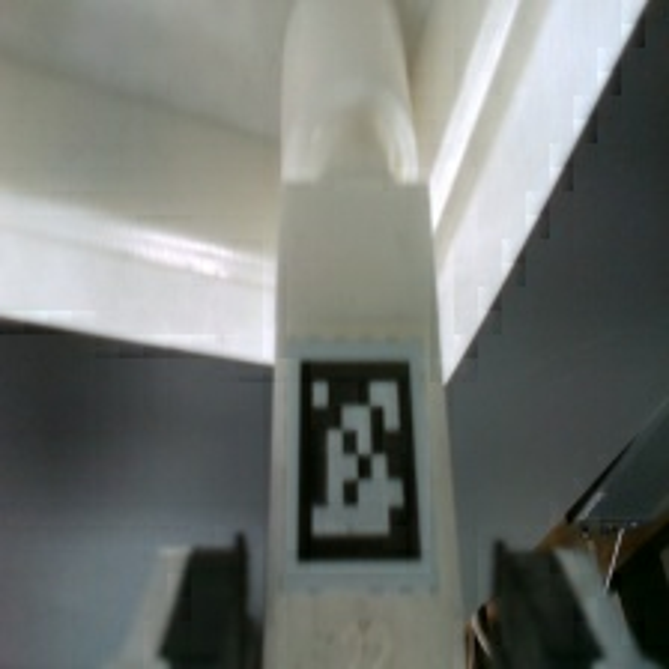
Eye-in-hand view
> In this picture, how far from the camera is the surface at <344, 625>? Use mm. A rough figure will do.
The surface at <344, 625> appears at a camera distance of 67 mm.
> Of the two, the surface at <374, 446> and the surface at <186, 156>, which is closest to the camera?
For the surface at <374, 446> versus the surface at <186, 156>, closer to the camera is the surface at <374, 446>.
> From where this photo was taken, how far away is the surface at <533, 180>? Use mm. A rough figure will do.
The distance from the camera to the surface at <533, 180> is 121 mm.
